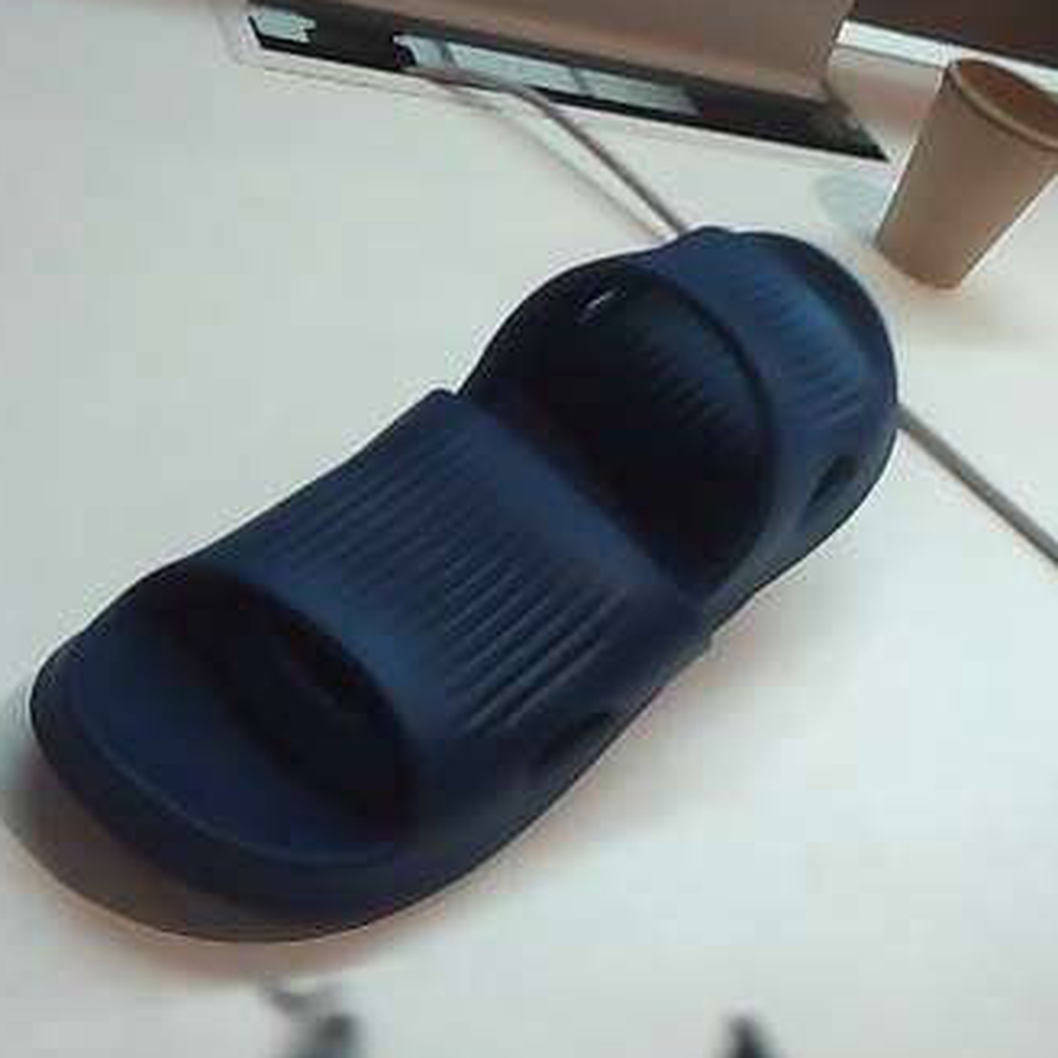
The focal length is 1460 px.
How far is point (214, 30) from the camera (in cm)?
65.3
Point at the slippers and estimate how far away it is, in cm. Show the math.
Location: (475, 562)
Edge pixels: (385, 431), (612, 741)
Size in the image = √((612 − 385)² + (741 − 431)²) = 384 px
Actual size ≈ 10.9 cm
Distance from the camera = focal length × actual size ÷ size in the image = 1460 × 10.9 ÷ 384 = 41.4 cm
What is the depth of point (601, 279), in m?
0.436
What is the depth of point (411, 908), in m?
0.378
